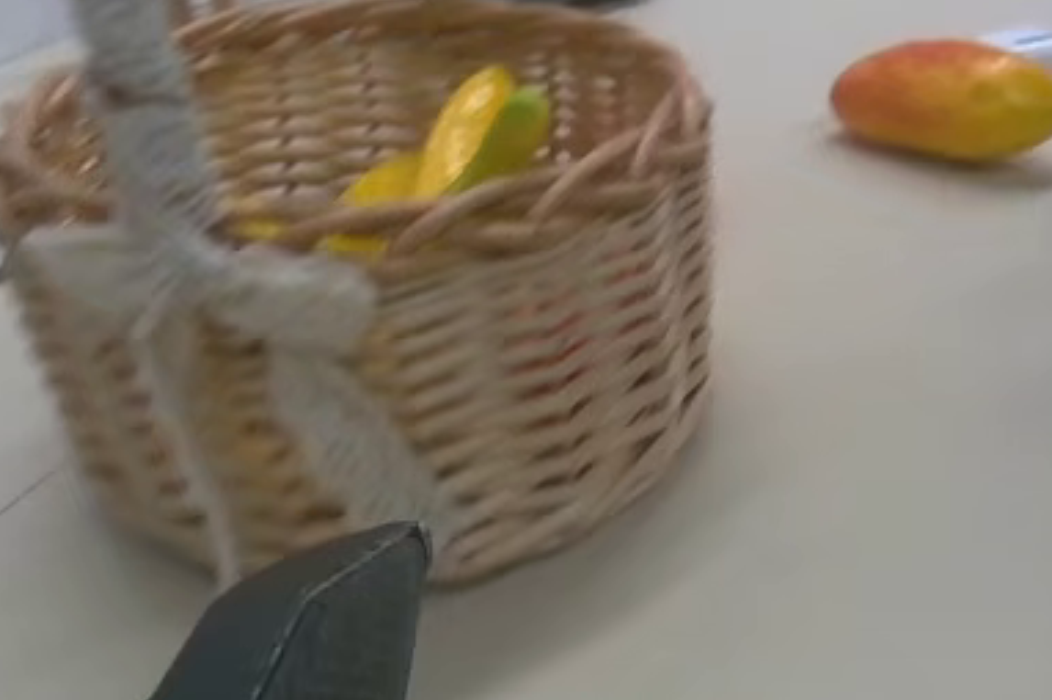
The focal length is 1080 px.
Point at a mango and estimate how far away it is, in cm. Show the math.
Location: (965, 100)
Edges: (955, 42), (955, 158)
Span in pixels = 158 - 42 = 116 px
Actual span ~ 5.3 cm
Distance = focal length * actual span / span in pixels = 1080 * 5.3 / 116 = 49.3 cm
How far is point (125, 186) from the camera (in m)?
0.197
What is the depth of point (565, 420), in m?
0.267
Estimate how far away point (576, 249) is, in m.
0.245
